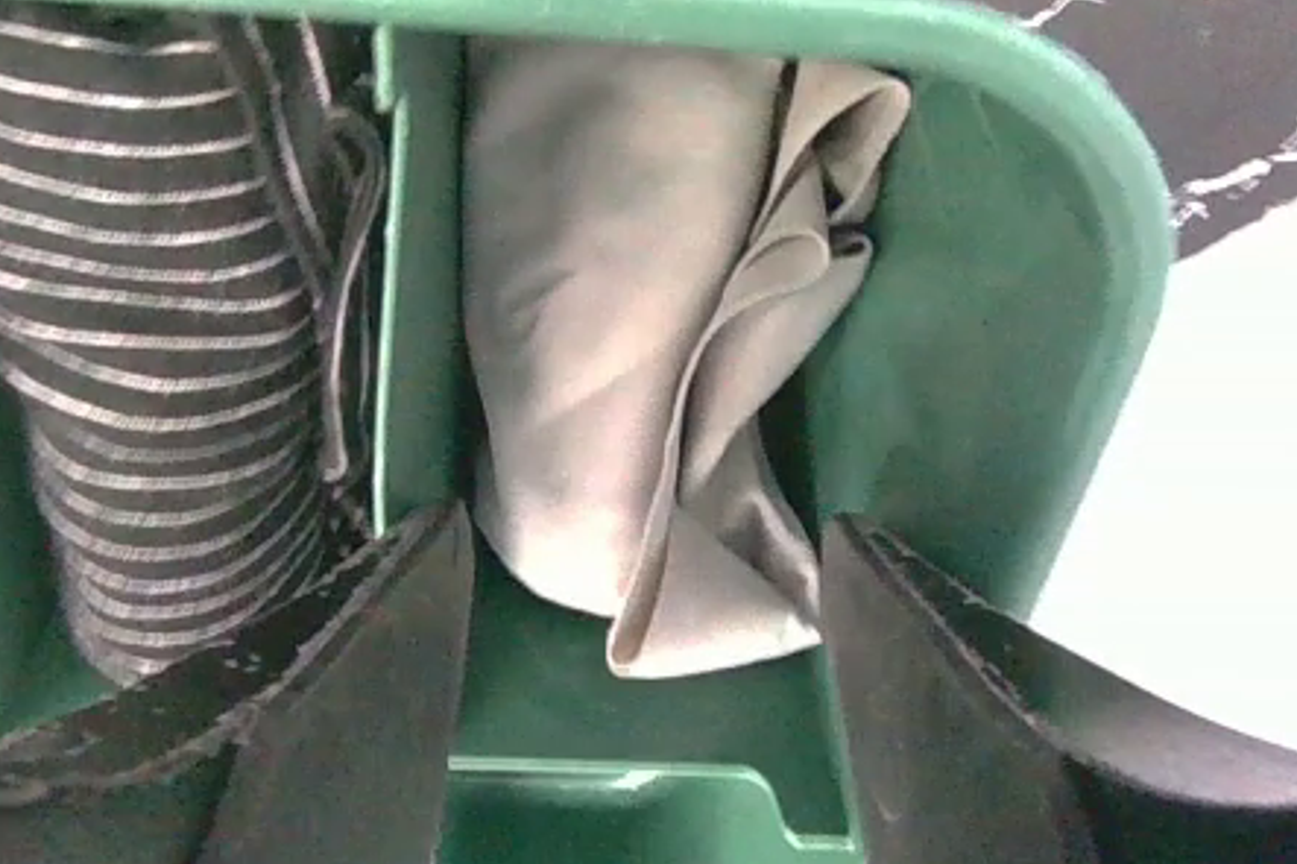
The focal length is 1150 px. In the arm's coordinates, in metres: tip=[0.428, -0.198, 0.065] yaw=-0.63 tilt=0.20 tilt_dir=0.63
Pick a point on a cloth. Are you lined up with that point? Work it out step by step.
Cloth: pixel (671, 203)
Going straight down, the gripper lands at: (625, 499)
Gap right in the picture ≈ 0.007 m
Gap up in the picture ≈ 0.040 m
Picture right, in the arm's axes = (cos(yaw), sin(yaw)) = (cos(-0.63), sin(-0.63)) = (0.808, -0.589)
Picture up, in the arm's axes = (-sin(yaw), cos(yaw)) = (0.589, 0.808)
Move = gap right × picture right + gap up × picture up = 0.007 × (0.808, -0.589) + 0.040 × (0.589, 0.808) = (0.029, 0.028) m
New position = tip + move = (0.428, -0.198) + (0.029, 0.028) = (0.457, -0.170) m
Distance to move = √(0.029² + 0.028²) = 0.040 m
Lined up (within 0.02 m)? 0.040 ≥ 0.02, so no
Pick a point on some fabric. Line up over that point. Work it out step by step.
Fabric: pixel (165, 180)
Going straight down, the gripper lands at: (625, 499)
Gap right in the picture ≈ -0.045 m
Gap up in the picture ≈ 0.053 m
Picture right, in the arm's axes = (cos(yaw), sin(yaw)) = (cos(-0.63), sin(-0.63)) = (0.808, -0.589)
Picture up, in the arm's axes = (-sin(yaw), cos(yaw)) = (0.589, 0.808)
Move = gap right × picture right + gap up × picture up = -0.045 × (0.808, -0.589) + 0.053 × (0.589, 0.808) = (-0.005, 0.069) m
New position = tip + move = (0.428, -0.198) + (-0.005, 0.069) = (0.423, -0.129) m
Distance to move = √((-0.005)² + 0.069²) = 0.069 m
Lined up before moving (within 0.02 m)? 0.069 ≥ 0.02, so no
